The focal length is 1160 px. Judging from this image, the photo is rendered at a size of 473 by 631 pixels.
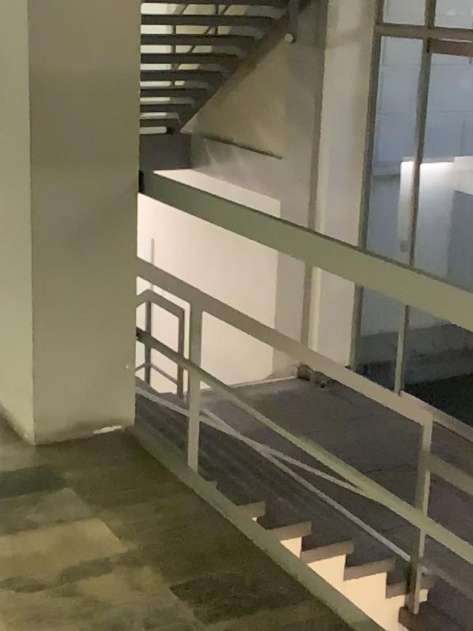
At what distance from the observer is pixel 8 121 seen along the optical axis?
11.5ft

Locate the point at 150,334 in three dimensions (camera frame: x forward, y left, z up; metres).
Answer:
(3.86, 0.29, -0.06)

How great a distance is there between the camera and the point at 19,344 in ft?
12.2

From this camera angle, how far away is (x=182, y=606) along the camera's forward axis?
9.45 feet

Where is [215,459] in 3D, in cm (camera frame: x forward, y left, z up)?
(352, 6, -44)

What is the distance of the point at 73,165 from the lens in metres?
3.60

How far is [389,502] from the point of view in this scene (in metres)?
2.76

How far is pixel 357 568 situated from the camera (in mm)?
2827

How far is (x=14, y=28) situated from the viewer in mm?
3429

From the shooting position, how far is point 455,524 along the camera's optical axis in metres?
2.63

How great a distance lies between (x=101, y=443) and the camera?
12.7ft
